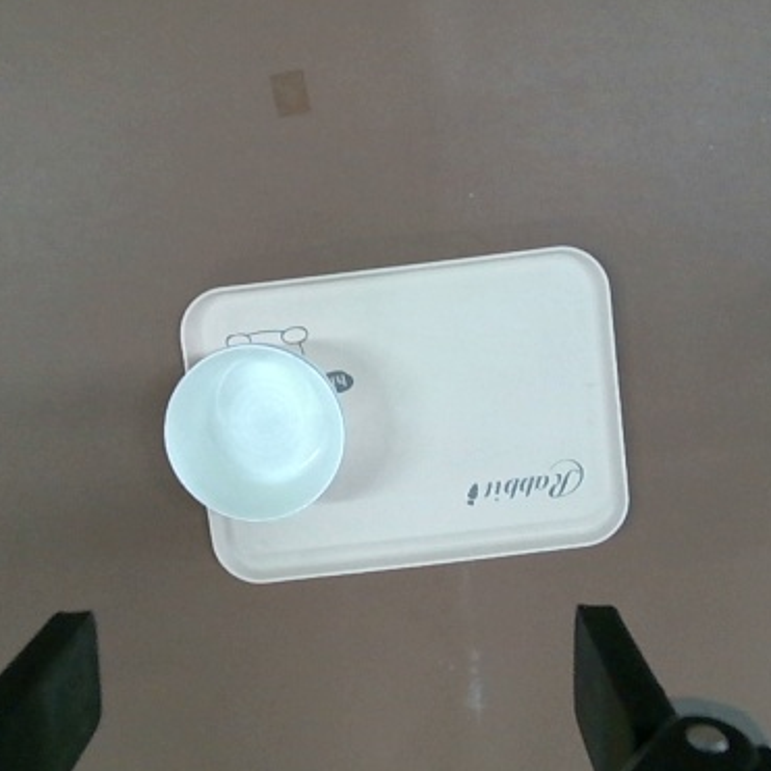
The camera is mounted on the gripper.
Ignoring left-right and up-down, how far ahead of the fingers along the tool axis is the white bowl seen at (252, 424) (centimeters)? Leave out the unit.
41
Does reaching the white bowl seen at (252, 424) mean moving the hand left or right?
left
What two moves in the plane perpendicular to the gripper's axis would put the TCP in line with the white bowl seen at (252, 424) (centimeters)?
9 to the left, 5 down
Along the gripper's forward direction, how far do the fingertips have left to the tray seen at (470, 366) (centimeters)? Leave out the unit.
42
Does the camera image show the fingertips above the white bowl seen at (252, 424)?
no
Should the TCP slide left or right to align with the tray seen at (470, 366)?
right
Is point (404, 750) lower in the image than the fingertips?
yes
